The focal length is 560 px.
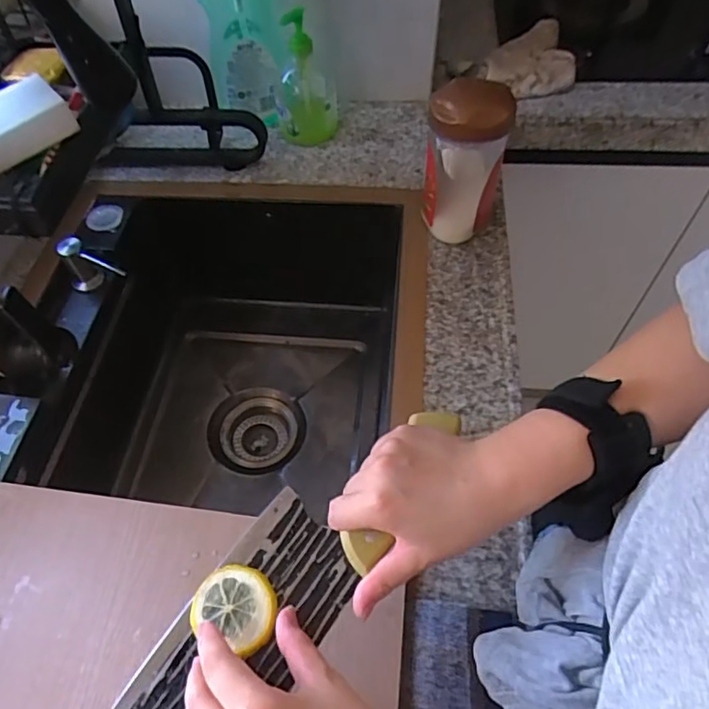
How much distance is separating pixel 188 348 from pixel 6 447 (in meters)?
0.343

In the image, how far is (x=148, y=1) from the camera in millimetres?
645

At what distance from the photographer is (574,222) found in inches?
41.57

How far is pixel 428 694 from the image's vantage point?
0.408m

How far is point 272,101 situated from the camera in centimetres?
79.5

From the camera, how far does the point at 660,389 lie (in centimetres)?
33.8

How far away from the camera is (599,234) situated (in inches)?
42.81

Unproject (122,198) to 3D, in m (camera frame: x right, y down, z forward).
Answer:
(-0.324, -0.217, 0.753)

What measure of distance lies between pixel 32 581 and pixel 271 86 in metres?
0.674

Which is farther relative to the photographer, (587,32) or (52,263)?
(587,32)

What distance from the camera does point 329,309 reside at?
0.871 meters

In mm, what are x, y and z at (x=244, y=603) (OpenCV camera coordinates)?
(-68, 152, 341)

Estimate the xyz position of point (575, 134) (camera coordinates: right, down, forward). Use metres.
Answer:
(0.309, -0.311, 0.812)

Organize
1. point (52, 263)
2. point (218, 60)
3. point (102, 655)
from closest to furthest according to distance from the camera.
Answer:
1. point (102, 655)
2. point (52, 263)
3. point (218, 60)

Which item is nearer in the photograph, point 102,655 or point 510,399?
point 102,655

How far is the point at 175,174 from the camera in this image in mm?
768

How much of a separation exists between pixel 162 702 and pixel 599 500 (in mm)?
289

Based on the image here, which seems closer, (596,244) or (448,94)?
(448,94)

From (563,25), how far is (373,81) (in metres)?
0.321

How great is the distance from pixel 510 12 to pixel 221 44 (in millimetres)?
484

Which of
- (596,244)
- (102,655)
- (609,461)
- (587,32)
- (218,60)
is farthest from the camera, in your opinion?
(596,244)

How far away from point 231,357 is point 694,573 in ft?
2.294

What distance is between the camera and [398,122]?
82.1 cm
